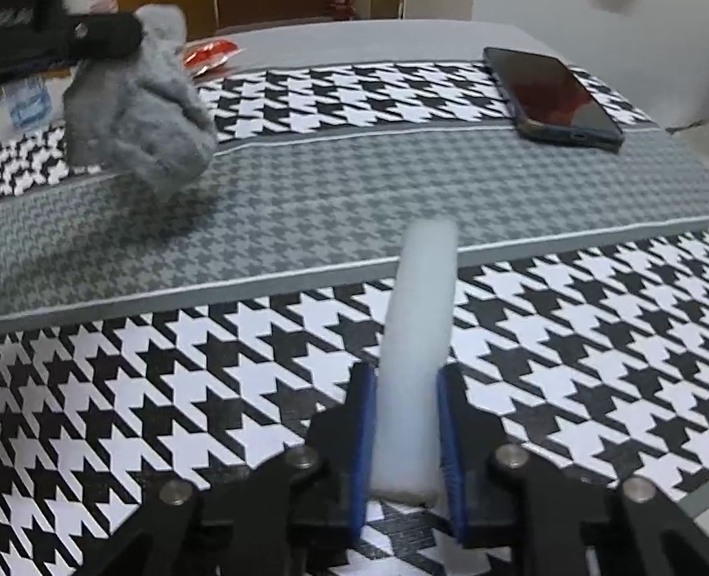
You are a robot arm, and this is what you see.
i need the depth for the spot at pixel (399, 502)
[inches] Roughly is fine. 4 in
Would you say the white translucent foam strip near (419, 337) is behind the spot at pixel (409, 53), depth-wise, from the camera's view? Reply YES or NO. NO
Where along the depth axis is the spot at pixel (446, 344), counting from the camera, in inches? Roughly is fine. 5 in
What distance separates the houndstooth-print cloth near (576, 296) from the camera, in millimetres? 155 mm
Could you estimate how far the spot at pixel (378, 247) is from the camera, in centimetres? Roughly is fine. 18 cm
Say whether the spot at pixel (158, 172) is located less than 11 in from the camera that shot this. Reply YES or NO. YES
